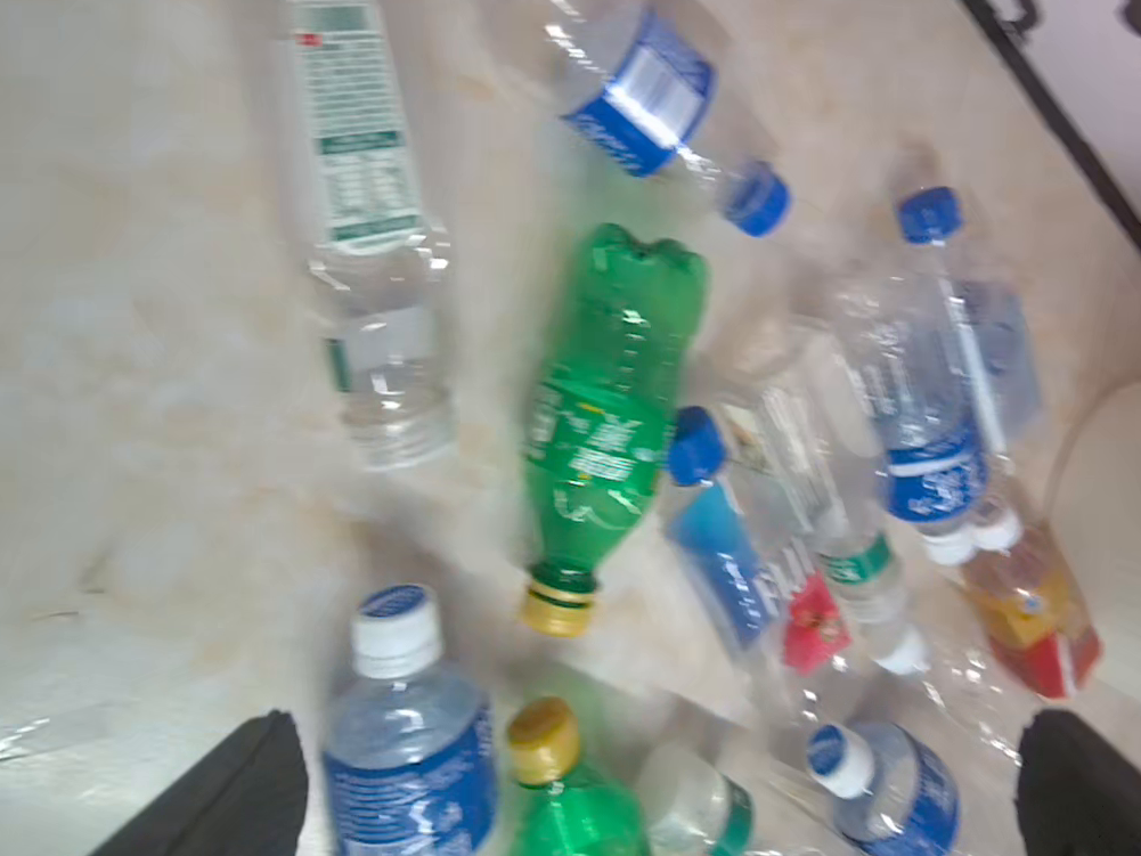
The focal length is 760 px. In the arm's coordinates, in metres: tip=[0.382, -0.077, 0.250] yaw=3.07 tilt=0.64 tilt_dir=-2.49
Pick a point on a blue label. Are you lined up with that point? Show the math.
Blue label: at (637, 119)
Going straight down, the gripper lands at: (365, 447)
Error right in the picture ≈ 0.105 m
Error up in the picture ≈ 0.116 m
Picture right, in the arm's axes = (cos(yaw), sin(yaw)) = (cos(3.07), sin(3.07)) = (-0.997, 0.072)
Picture up, in the arm's axes = (-sin(yaw), cos(yaw)) = (-0.072, -0.997)
Move = error right × picture right + error up × picture up = 0.105 × (-0.997, 0.072) + 0.116 × (-0.072, -0.997) = (-0.113, -0.108) m
Goal = tip + move = (0.382, -0.077) + (-0.113, -0.108) = (0.269, -0.185) m
Distance to move = √((-0.113)² + (-0.108)²) = 0.156 m
Lined up (within 0.02 m)? 0.156 ≥ 0.02, so no
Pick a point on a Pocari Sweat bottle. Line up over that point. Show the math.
Pocari Sweat bottle: at (409, 760)
Going straight down, the gripper lands at: (365, 447)
Error right in the picture ≈ 0.009 m
Error up in the picture ≈ -0.104 m
Picture right, in the arm's axes = (cos(yaw), sin(yaw)) = (cos(3.07), sin(3.07)) = (-0.997, 0.072)
Picture up, in the arm's axes = (-sin(yaw), cos(yaw)) = (-0.072, -0.997)
Move = error right × picture right + error up × picture up = 0.009 × (-0.997, 0.072) + (-0.104) × (-0.072, -0.997) = (-0.001, 0.104) m
Goal = tip + move = (0.382, -0.077) + (-0.001, 0.104) = (0.381, 0.027) m
Distance to move = √((-0.001)² + 0.104²) = 0.104 m
Already lined up (within 0.02 m)? 0.104 ≥ 0.02, so no
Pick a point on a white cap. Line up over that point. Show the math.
White cap: at (394, 622)
Going straight down, the gripper lands at: (365, 447)
Error right in the picture ≈ 0.008 m
Error up in the picture ≈ -0.062 m
Picture right, in the arm's axes = (cos(yaw), sin(yaw)) = (cos(3.07), sin(3.07)) = (-0.997, 0.072)
Picture up, in the arm's axes = (-sin(yaw), cos(yaw)) = (-0.072, -0.997)
Move = error right × picture right + error up × picture up = 0.008 × (-0.997, 0.072) + (-0.062) × (-0.072, -0.997) = (-0.004, 0.062) m
Goal = tip + move = (0.382, -0.077) + (-0.004, 0.062) = (0.378, -0.015) m
Distance to move = √((-0.004)² + 0.062²) = 0.062 m
Already lined up (within 0.02 m)? 0.062 ≥ 0.02, so no
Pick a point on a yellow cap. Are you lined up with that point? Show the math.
Yellow cap: at (546, 732)
Going straight down, the gripper lands at: (365, 447)
Error right in the picture ≈ 0.070 m
Error up in the picture ≈ -0.122 m
Picture right, in the arm's axes = (cos(yaw), sin(yaw)) = (cos(3.07), sin(3.07)) = (-0.997, 0.072)
Picture up, in the arm's axes = (-sin(yaw), cos(yaw)) = (-0.072, -0.997)
Move = error right × picture right + error up × picture up = 0.070 × (-0.997, 0.072) + (-0.122) × (-0.072, -0.997) = (-0.061, 0.127) m
Goal = tip + move = (0.382, -0.077) + (-0.061, 0.127) = (0.321, 0.050) m
Distance to move = √((-0.061)² + 0.127²) = 0.141 m
Lined up (within 0.02 m)? 0.141 ≥ 0.02, so no
